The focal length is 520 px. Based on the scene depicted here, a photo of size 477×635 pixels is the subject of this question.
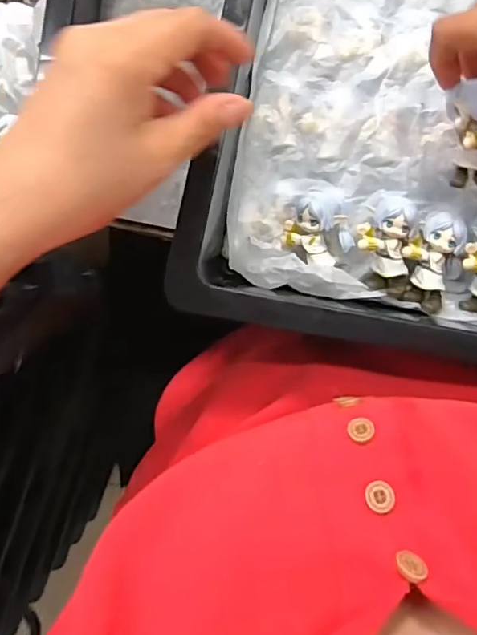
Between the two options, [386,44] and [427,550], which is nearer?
[427,550]

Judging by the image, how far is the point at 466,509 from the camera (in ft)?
0.685

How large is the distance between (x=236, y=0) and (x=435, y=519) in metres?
0.266

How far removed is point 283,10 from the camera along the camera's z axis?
31.3 cm

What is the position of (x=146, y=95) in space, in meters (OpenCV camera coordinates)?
(-0.034, -0.085, 0.185)

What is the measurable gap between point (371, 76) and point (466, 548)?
0.267 metres

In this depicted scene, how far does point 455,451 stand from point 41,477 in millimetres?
501

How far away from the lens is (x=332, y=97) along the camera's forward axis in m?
0.322

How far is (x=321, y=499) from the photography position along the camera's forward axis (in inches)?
8.84

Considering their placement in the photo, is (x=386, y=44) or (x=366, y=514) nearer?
(x=366, y=514)

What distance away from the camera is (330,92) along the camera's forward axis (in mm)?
322

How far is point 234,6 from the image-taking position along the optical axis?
0.862 ft

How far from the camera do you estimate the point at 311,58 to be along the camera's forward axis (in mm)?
323

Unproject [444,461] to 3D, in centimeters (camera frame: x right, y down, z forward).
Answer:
(8.2, 5.2, 22.0)

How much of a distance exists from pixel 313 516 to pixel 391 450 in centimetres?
4.1

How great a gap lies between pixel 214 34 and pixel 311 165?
149 mm

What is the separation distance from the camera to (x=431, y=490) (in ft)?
0.712

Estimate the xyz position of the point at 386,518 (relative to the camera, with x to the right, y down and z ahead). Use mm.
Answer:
(57, 71, 217)

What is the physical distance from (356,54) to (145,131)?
0.669 feet

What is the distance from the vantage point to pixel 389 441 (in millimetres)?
232
